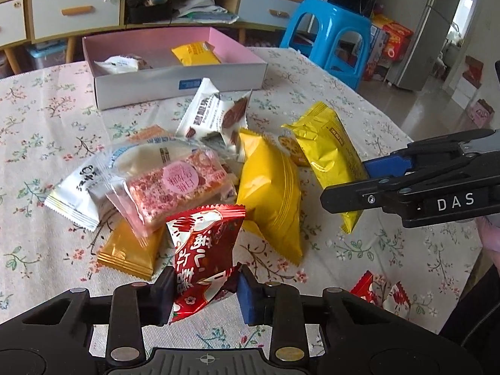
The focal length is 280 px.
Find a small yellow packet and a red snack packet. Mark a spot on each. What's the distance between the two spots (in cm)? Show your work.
Small yellow packet: at (133, 256), depth: about 19.9 cm
Red snack packet: at (204, 233), depth: about 14.7 cm
Offset across the image: about 5.8 cm
Depth offset = 19.9 - 14.7 = 5.2 cm
Total distance = sqrt(offset across the image^2 + depth offset^2) = sqrt(5.8^2 + 5.2^2) = 7.8 cm
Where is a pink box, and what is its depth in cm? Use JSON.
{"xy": [242, 70], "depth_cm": 36.9}
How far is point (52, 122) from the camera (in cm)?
29.8
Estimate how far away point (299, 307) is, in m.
0.085
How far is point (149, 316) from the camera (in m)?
0.100
